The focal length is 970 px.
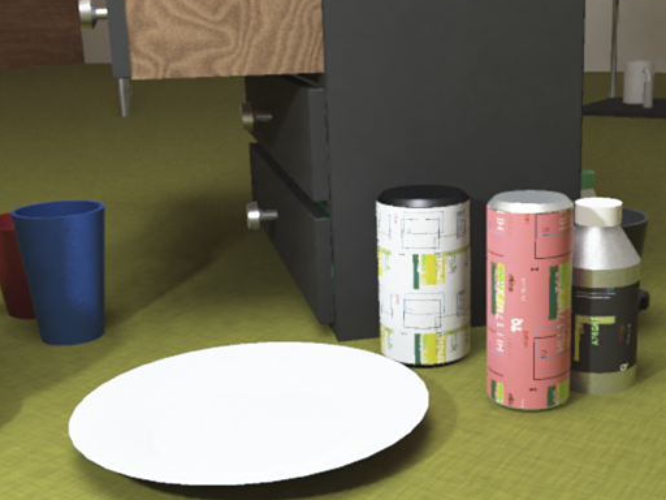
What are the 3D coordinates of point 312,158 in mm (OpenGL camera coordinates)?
(-15, 68, -729)

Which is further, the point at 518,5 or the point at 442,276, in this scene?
the point at 518,5

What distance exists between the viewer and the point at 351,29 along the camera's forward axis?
2.291 ft

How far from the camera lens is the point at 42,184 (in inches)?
59.33

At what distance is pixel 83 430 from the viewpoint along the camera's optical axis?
1.868 feet

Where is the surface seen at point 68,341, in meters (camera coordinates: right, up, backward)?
(-0.204, -0.071, -0.773)

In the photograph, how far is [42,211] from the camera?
797 millimetres

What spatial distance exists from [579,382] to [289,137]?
13.34 inches

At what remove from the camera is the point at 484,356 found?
70.6 cm

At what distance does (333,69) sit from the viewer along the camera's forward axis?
2.305ft

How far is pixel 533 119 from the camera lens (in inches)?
29.13

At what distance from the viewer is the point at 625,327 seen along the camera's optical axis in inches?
24.33

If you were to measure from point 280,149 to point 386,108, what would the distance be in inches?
7.94

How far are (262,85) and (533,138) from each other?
13.58 inches

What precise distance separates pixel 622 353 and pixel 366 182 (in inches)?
8.95

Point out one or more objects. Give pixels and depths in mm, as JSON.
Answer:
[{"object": "can", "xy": [424, 275], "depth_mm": 667}, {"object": "bottle", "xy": [602, 301], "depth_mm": 611}, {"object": "plate", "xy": [249, 413], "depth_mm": 617}]
